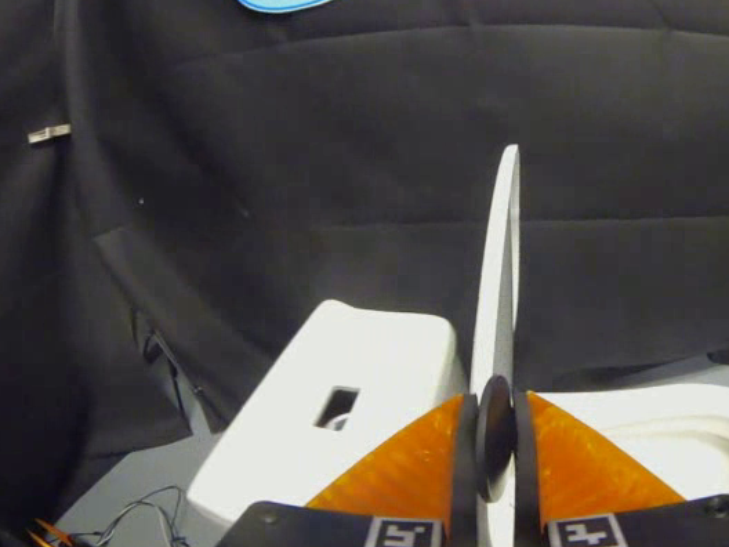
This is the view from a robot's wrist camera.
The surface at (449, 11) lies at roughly 63.5 centimeters from the camera.
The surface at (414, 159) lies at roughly 82.8 centimeters from the camera.
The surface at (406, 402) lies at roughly 46.6 centimeters from the camera.
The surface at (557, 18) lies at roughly 58.4 centimeters from the camera.
